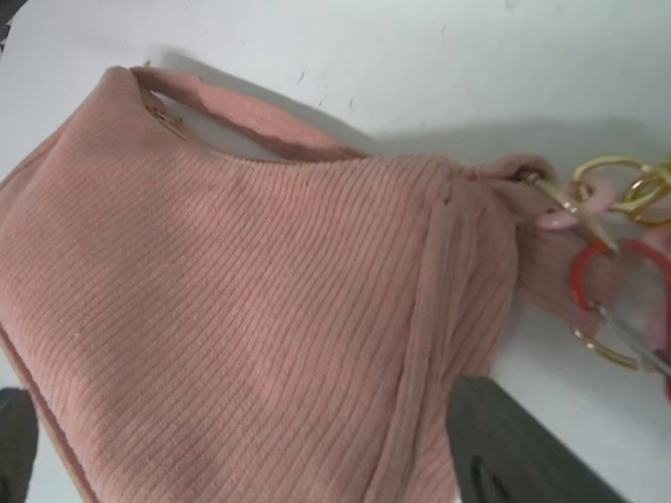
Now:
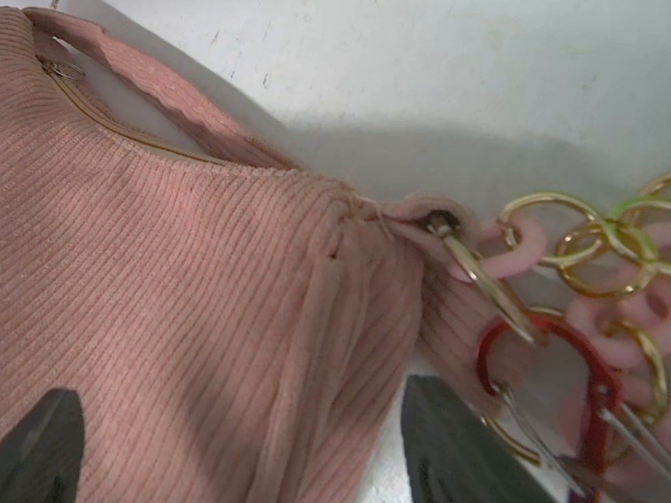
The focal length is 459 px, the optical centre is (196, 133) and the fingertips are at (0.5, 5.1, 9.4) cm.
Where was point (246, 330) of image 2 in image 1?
[380, 265]
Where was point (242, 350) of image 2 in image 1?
[379, 280]
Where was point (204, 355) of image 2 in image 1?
[344, 293]
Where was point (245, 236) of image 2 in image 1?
[365, 204]
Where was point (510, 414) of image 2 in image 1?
[608, 326]
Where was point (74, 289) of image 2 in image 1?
[210, 273]
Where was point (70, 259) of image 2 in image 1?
[202, 251]
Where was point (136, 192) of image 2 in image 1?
[253, 195]
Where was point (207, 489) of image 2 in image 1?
[363, 388]
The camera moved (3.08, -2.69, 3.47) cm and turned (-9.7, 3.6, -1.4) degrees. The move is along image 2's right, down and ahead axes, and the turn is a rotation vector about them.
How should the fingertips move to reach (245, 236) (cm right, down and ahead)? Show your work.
Match in image 1: (365, 204)
Lens distortion: small
Without the rotation = (365, 204) rotated by (9.7, -3.6, 1.4) degrees = (330, 129)
Disparity in y = 129 - 236 = -107 px
Pixels from centre = 129 - 133 = -4 px
Depth = (focal length * move down - pixels from centre * move ahead) / disparity = (459 * (-2.69) - (-4) * 3.47) / (-107) = (-1234.71 - (-13.88)) / (-107) = -1220.83 / (-107) = 11.4 cm
Right of the camera ≈ 1.2 cm
Down from the camera ≈ 2.4 cm
Offset = (right, down, depth) - fingertips = (1.2, 2.4, 11.4) - (0.5, 5.1, 9.4) = (0.7, -2.7, 2.0) cm
Between the fingers? no
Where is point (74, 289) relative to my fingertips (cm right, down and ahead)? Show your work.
Match in image 1: (210, 273)
Lens distortion: small
Without the rotation = (210, 273) rotated by (9.7, -3.6, 1.4) degrees = (179, 191)
Disparity in x = 179 - 74 = 105 px
Pixels from centre = 179 - 196 = -17 px
Depth = (focal length * move right - pixels from centre * move ahead) / disparity = (459 * 3.08 - (-17) * 3.47) / 105 = (1413.72 - (-58.99)) / 105 = 1472.71 / 105 = 14.0 cm
Right of the camera ≈ -3.8 cm
Down from the camera ≈ 4.4 cm
Offset = (right, down, depth) - fingertips = (-3.8, 4.4, 14.0) - (0.5, 5.1, 9.4) = (-4.3, -0.7, 4.6) cm
Between the fingers? no
